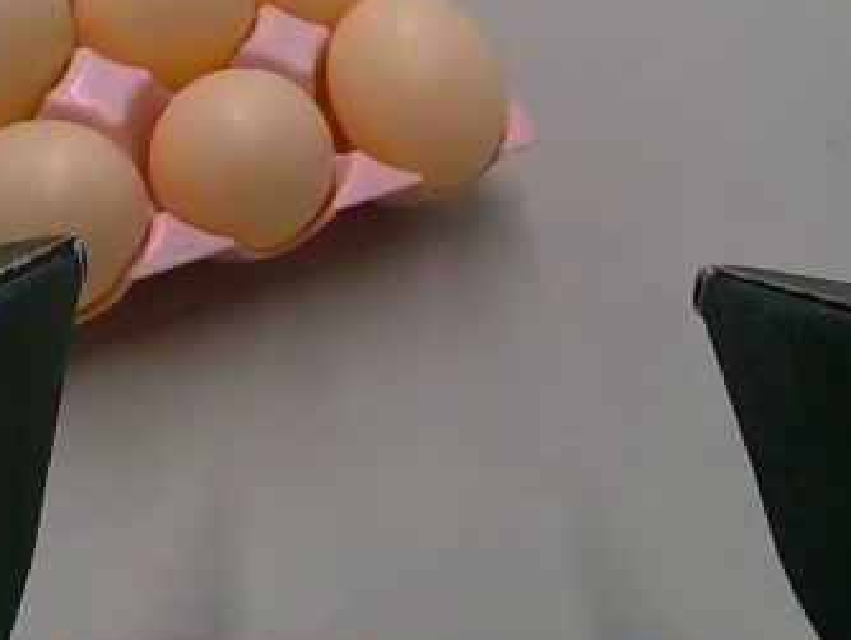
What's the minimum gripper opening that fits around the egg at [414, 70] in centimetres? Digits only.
4.4

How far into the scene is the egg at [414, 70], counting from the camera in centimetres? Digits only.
21.9

